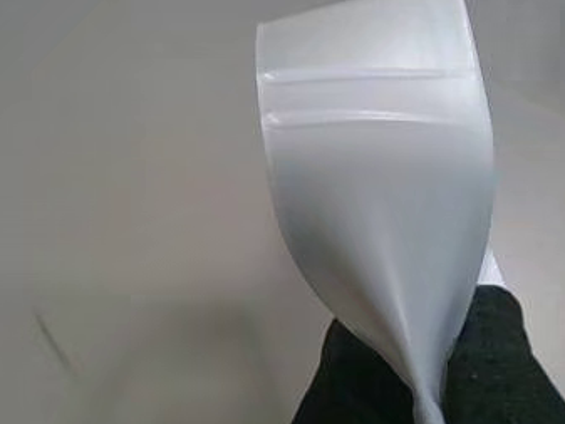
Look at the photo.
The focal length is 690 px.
Q1. What distance is point (74, 349) from the camera at?
A. 48 cm B. 24 cm C. 34 cm D. 69 cm
A1. B. 24 cm

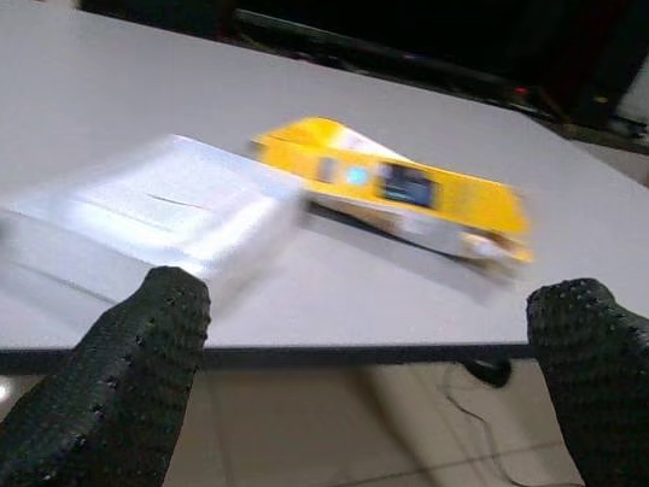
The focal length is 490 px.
Q2. What distance is point (159, 222) from the camera at?
A. 25 cm B. 50 cm
A2. A. 25 cm

